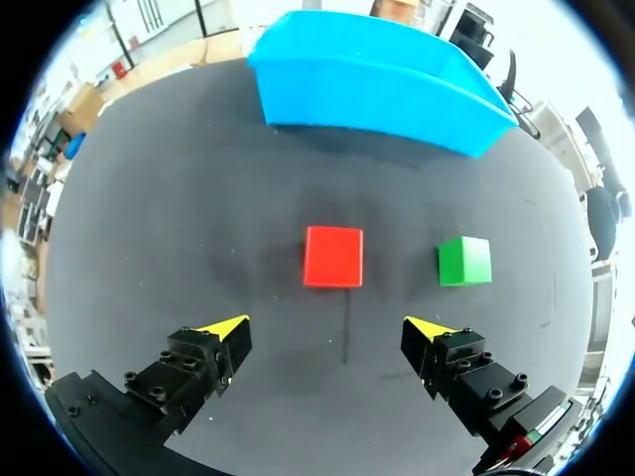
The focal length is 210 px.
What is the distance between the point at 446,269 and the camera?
5.09 inches

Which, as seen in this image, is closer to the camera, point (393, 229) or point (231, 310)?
point (231, 310)

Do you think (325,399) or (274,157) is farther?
(274,157)

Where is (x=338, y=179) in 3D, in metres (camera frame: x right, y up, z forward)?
(0.009, 0.046, 0.147)

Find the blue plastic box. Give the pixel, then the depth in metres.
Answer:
(377, 83), 0.111 metres

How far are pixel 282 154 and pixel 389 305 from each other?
0.135 m

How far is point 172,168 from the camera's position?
139mm

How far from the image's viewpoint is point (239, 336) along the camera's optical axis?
8.9cm

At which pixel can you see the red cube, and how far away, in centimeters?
(334, 256), 10.5 centimeters

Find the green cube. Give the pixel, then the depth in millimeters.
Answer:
(465,260), 112 millimeters

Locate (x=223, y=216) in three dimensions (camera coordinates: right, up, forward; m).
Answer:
(-0.072, 0.018, 0.133)

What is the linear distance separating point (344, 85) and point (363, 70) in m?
0.019

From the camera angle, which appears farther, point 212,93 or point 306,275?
point 212,93

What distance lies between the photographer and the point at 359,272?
105 mm

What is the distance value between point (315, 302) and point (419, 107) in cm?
16.3

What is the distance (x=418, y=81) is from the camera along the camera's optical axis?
102mm

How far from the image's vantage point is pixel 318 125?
0.160 m

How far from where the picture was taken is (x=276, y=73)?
0.342 ft

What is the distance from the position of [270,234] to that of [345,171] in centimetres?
7.2

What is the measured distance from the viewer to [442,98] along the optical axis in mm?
111
